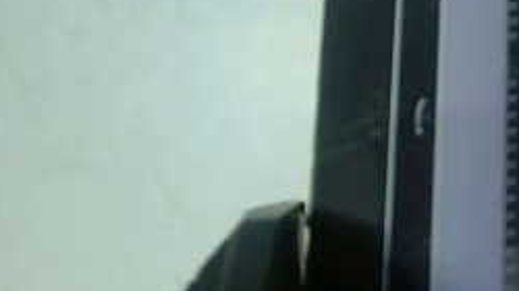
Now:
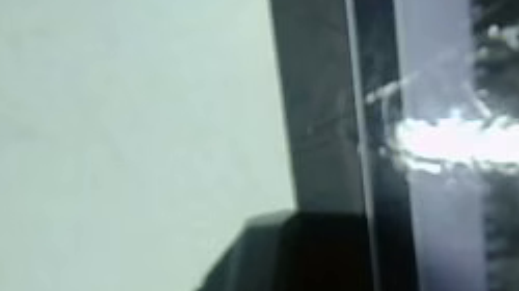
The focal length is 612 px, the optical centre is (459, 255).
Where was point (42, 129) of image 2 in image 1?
[139, 170]
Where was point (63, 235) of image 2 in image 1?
[135, 267]
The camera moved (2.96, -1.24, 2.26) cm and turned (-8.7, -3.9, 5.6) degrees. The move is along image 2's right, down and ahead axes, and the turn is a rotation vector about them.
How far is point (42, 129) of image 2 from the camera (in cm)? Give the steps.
In image 1: (139, 170)
Lens distortion: small
With the camera's turn undone = (139, 170) rotated by (8.7, 3.9, -5.6) degrees = (171, 107)
Shift in x = 171 - 42 = 129 px
Pixels from centre = 171 - 459 = -288 px
Depth = (focal length * move right - pixels from centre * move ahead) / shift = (612 * 2.96 - (-288) * 2.26) / 129 = (1811.52 - (-650.88)) / 129 = 2462.4 / 129 = 19.1 cm
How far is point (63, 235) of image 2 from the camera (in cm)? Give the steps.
In image 1: (135, 267)
Lens distortion: small
With the camera's turn undone = (135, 267) rotated by (8.7, 3.9, -5.6) degrees = (183, 204)
Shift in x = 183 - 63 = 120 px
Pixels from centre = 183 - 459 = -276 px
Depth = (focal length * move right - pixels from centre * move ahead) / shift = (612 * 2.96 - (-276) * 2.26) / 120 = (1811.52 - (-623.76)) / 120 = 2435.28 / 120 = 20.3 cm
